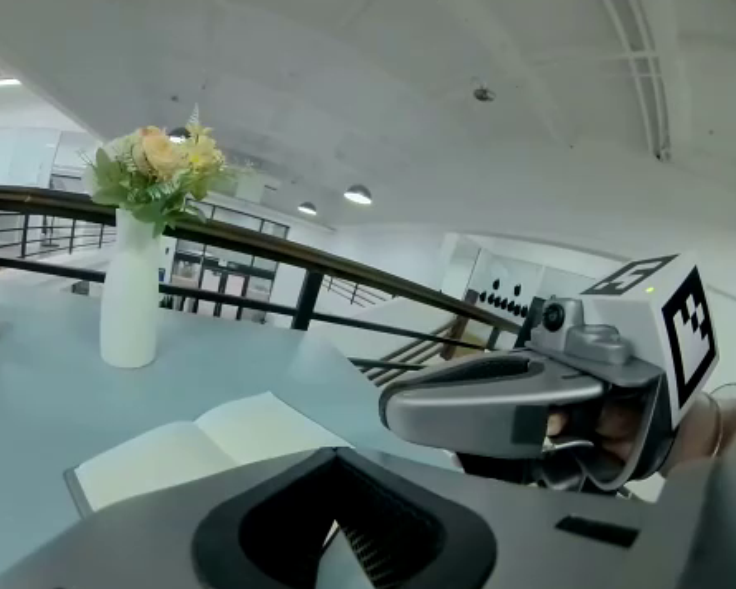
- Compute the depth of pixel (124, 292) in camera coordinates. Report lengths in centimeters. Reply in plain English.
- Approximately 26.0 cm.
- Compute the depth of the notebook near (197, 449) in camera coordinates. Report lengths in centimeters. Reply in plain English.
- Approximately 20.3 cm.
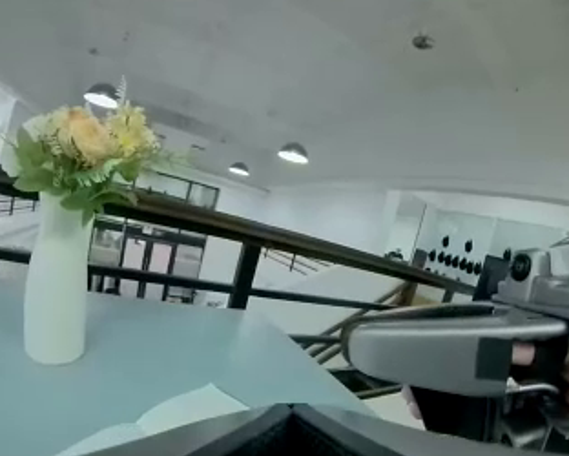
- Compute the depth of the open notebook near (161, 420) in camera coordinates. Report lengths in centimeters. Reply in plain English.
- Approximately 27.4 cm.
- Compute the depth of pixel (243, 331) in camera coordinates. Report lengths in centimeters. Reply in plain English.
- Approximately 65.1 cm.
